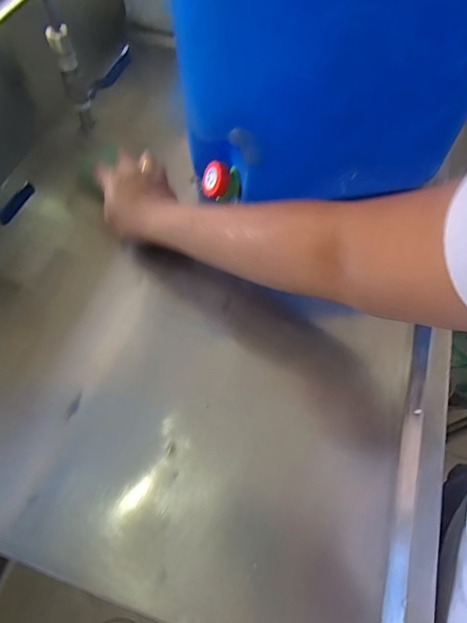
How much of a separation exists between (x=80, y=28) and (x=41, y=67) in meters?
0.25

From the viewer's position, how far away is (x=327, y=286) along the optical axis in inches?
13.33

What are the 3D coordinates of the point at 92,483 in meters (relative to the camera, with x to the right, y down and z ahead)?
(-0.150, 0.182, 0.421)

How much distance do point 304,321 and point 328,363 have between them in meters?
0.07

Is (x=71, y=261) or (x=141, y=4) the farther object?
(x=141, y=4)

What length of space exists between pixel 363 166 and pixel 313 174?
61mm

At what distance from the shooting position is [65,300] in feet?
1.85

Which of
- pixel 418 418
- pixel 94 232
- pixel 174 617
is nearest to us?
pixel 174 617

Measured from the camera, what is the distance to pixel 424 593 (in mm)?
327

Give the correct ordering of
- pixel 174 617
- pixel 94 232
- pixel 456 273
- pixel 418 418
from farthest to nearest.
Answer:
pixel 94 232, pixel 418 418, pixel 174 617, pixel 456 273

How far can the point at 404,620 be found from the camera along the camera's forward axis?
31.7 centimetres

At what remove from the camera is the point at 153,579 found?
336 millimetres

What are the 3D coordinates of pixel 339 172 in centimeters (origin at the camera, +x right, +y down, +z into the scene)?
(13.5, -17.8, 50.6)

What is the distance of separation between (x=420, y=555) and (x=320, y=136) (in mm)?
443

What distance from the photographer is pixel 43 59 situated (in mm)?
541

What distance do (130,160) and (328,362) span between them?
0.36m

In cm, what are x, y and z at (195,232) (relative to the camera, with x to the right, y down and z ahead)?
(-3.8, -7.8, 39.3)

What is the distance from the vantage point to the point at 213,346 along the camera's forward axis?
1.683ft

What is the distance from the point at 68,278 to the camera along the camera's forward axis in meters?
0.56

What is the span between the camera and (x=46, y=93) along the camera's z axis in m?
0.57

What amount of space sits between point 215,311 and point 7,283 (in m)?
0.28

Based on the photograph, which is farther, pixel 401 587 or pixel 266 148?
pixel 266 148

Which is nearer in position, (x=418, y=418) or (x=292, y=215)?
(x=292, y=215)
